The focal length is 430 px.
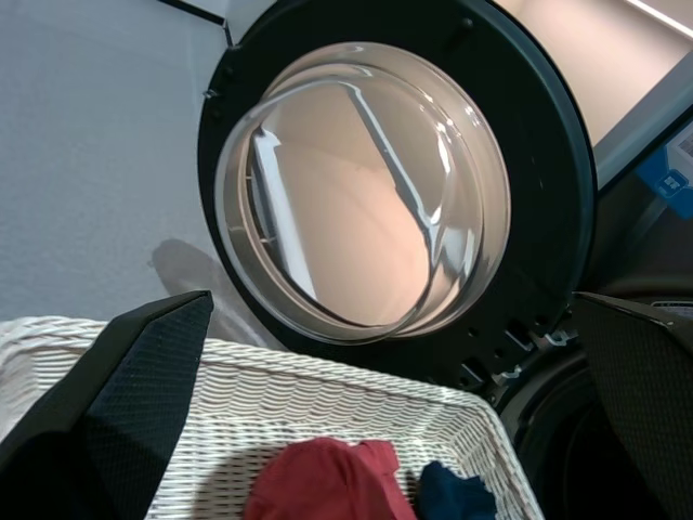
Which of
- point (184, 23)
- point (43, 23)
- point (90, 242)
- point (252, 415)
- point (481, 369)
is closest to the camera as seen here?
point (252, 415)

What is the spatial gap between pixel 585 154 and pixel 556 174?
0.087ft

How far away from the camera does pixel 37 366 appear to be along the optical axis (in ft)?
0.699

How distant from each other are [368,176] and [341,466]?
234 mm

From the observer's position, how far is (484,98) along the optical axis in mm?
323

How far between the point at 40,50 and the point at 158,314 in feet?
4.088

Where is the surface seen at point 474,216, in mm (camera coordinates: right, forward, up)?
(109, 353, 40)

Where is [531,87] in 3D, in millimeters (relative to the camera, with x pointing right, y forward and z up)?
(137, 306, 129)

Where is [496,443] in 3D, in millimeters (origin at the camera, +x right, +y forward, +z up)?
(158, 434, -186)

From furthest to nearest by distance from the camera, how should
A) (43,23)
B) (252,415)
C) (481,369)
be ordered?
(43,23)
(481,369)
(252,415)

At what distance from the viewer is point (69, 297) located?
64.5 centimetres

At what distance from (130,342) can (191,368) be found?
2.3cm

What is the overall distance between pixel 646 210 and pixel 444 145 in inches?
7.04

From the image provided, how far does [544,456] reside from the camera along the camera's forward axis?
42.3 centimetres

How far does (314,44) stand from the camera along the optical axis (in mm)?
369

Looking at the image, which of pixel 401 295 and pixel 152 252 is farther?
pixel 152 252

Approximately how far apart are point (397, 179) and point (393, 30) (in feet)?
0.381

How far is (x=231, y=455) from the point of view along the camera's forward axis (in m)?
0.294

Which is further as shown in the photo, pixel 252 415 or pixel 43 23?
pixel 43 23

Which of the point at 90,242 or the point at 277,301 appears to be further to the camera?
the point at 90,242

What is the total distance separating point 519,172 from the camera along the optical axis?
0.333 metres

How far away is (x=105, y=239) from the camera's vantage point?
75.0cm

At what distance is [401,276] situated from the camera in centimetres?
38.8
